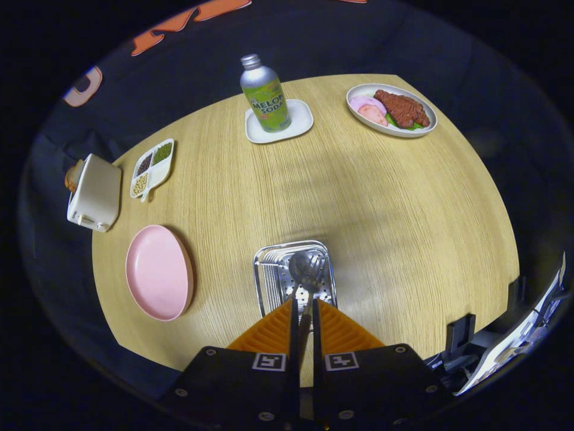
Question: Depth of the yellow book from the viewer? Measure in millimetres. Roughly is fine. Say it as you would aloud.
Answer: No yellow book visible.

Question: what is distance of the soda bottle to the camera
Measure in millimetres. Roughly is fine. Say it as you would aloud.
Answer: Two hundred fifty-five millimetres.

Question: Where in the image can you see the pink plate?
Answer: (x=158, y=272)

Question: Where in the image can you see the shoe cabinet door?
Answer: No shoe cabinet door in view.

